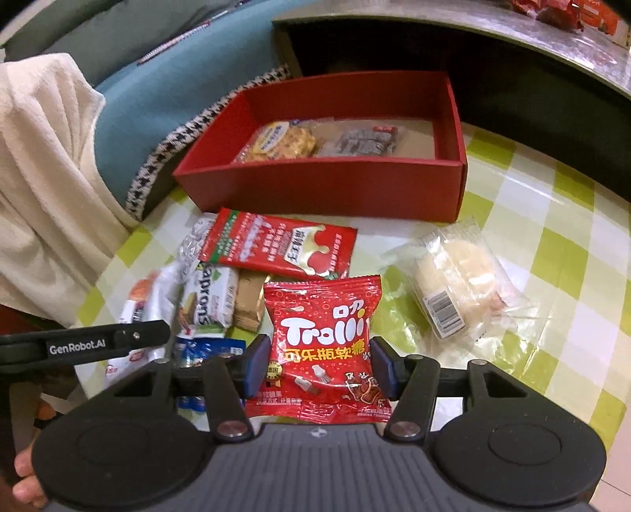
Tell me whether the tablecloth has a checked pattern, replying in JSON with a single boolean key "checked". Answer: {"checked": true}
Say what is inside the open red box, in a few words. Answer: Small clear-wrapped snacks
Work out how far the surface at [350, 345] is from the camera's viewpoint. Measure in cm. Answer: approximately 14.8 centimetres
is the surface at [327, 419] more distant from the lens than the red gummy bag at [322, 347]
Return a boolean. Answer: false
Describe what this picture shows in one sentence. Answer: A black gripper is held in front of a red Trolli bag among other packaged snacks on a green and white checked cloth, with an open red box behind them.
